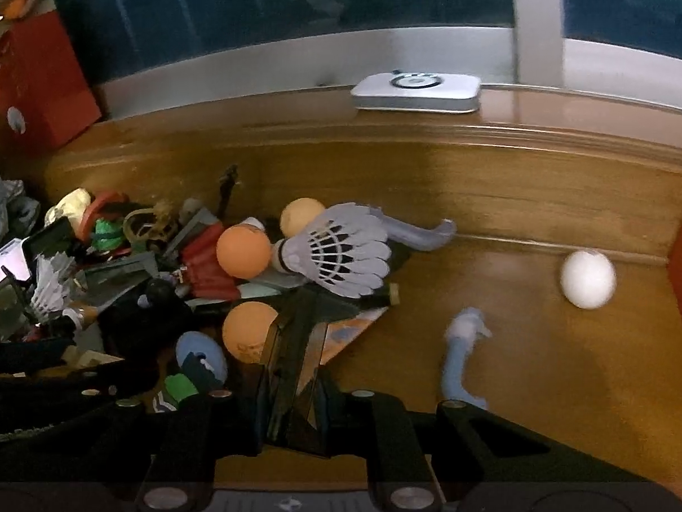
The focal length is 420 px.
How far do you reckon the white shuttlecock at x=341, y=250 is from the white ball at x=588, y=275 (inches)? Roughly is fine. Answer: Roughly 7 inches
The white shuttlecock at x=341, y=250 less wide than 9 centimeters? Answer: Yep
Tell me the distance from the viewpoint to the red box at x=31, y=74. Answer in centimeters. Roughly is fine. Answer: Roughly 43 centimeters
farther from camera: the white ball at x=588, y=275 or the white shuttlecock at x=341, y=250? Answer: The white shuttlecock
